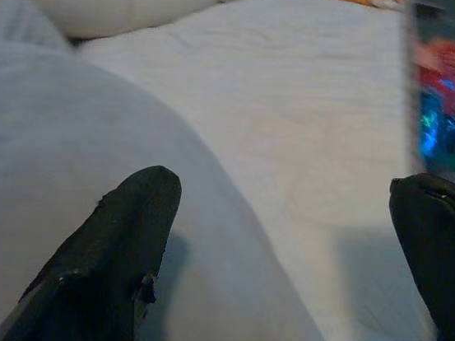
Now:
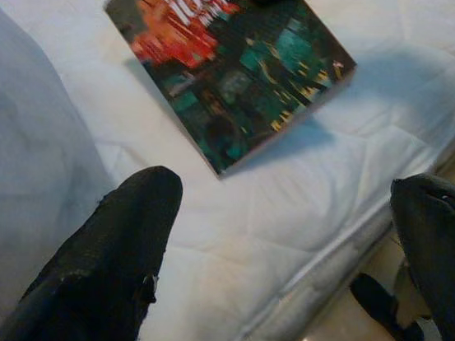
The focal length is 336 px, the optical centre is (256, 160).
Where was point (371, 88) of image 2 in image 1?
out of view
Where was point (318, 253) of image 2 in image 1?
out of view
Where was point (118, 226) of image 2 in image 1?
on the gripper
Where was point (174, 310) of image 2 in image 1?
out of view
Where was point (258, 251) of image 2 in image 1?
out of view
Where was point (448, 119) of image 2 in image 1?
out of view
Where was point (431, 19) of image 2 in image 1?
out of view
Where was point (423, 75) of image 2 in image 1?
out of view
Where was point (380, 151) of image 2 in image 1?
out of view
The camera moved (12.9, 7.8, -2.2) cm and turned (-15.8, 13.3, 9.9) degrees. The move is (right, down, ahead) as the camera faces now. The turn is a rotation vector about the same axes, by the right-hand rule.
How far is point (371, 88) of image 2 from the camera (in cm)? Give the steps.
Match in image 1: out of view, so can't triangulate
Depth by eye: about 35.2 cm
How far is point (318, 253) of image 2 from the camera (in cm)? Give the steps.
Match in image 1: out of view, so can't triangulate
Depth by eye: about 29.9 cm
